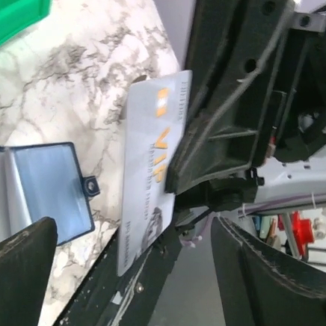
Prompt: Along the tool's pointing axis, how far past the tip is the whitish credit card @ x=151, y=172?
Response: 15 millimetres

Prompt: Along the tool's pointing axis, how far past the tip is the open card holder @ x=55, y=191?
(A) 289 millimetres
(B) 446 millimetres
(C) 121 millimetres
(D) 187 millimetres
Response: (C)

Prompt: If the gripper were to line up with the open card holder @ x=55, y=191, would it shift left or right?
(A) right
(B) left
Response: (B)

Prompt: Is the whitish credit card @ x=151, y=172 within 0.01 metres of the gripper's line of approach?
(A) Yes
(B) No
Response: (B)

